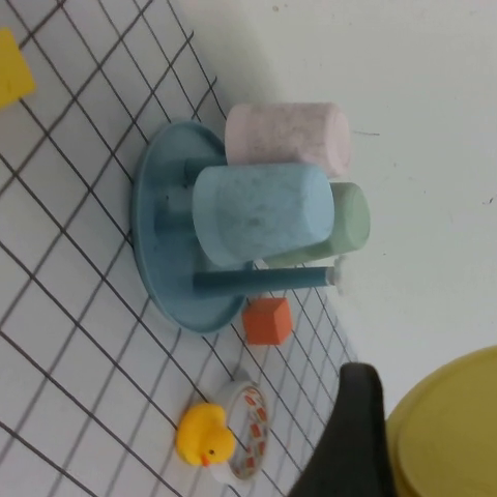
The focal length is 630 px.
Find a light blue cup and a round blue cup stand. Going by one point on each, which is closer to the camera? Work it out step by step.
Light blue cup: at (257, 211), depth ≈ 41.0 cm
Round blue cup stand: at (170, 256), depth ≈ 47.8 cm
Depths: 41.0 < 47.8
Closer to the camera: light blue cup
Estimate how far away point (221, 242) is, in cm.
42.3
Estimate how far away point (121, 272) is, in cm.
43.0
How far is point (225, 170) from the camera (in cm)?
43.2
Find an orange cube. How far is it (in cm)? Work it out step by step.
Pixel: (266, 318)
Edge pixels: (243, 322), (291, 320)
Apparent size = sqrt((291 - 243)^2 + (322 - 320)^2) = 48 px
Real size ≈ 4.7 cm
Distance from the camera = focal length * real size / apparent size = 630 * 4.7 / 48 = 61.7 cm
